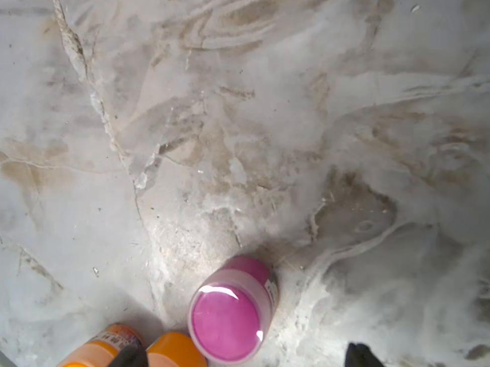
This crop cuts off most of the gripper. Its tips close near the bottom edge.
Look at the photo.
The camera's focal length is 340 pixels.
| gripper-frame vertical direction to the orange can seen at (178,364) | down |
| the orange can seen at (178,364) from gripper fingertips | 3.0 inches |
